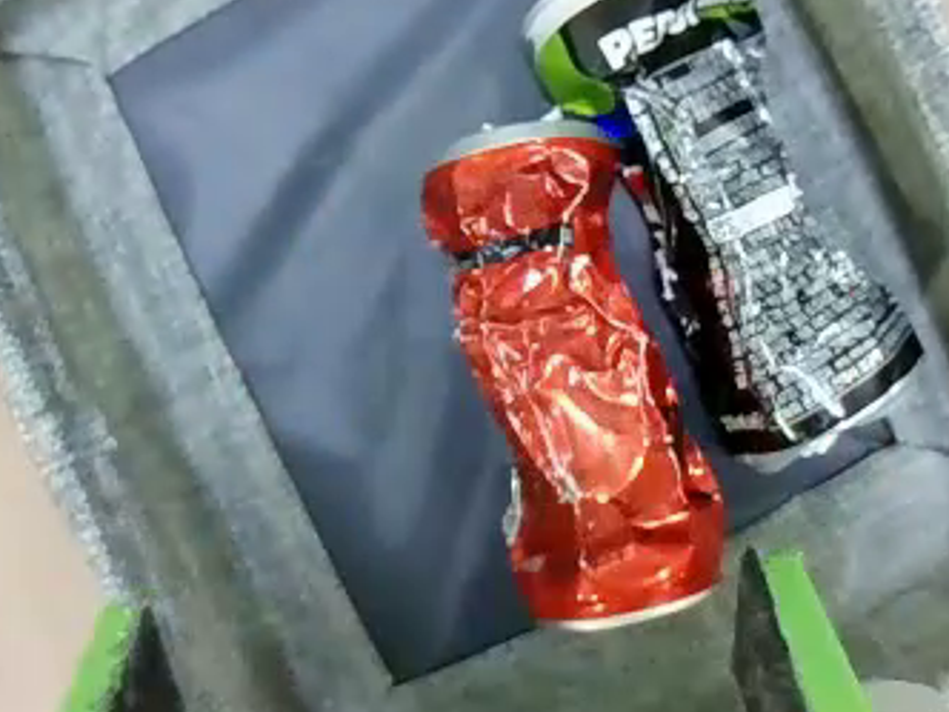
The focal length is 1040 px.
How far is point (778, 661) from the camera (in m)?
0.12
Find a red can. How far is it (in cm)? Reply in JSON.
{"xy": [621, 513], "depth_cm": 24.2}
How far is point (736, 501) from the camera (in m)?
0.28
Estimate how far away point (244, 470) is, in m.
0.29
